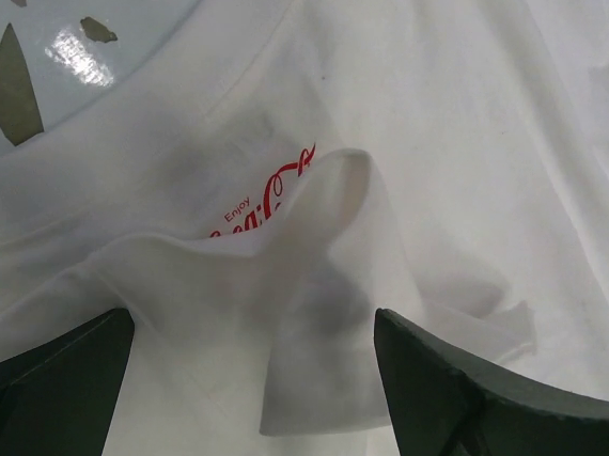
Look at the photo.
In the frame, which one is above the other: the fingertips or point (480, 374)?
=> the fingertips
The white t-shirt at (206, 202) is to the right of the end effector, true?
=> no
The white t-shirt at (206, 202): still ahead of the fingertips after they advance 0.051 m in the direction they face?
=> no
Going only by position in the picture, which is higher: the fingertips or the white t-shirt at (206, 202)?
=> the white t-shirt at (206, 202)
